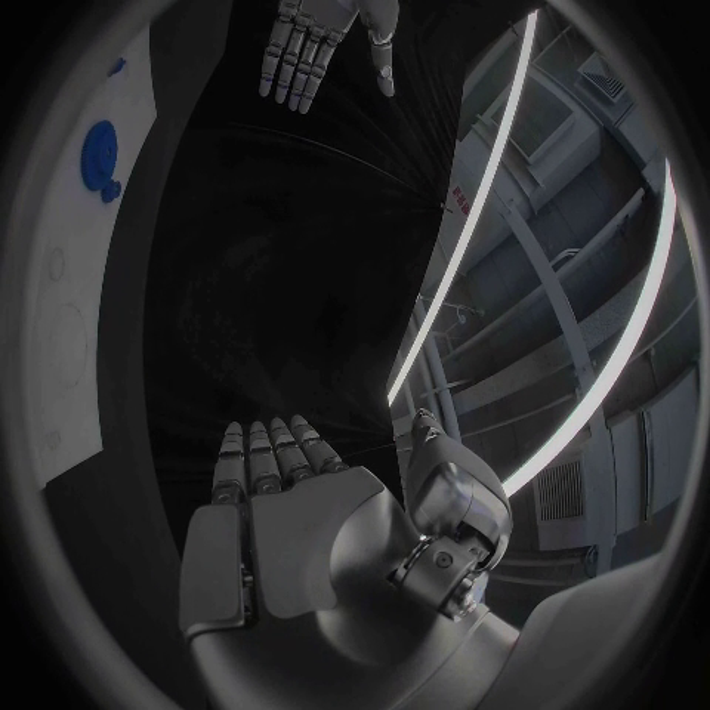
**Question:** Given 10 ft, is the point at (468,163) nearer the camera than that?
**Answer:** yes

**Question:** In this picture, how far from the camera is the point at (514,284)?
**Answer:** Roughly 5.8 ft from the viewpoint.

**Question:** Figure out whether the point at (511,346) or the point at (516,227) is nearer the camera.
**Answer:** The nearer one is the point at (516,227).

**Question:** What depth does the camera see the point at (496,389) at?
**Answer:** Close to 6.8 ft.

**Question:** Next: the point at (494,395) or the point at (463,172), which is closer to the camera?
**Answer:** The point at (463,172).

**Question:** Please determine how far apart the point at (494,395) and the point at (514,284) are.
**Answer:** Just about 3.6 ft.

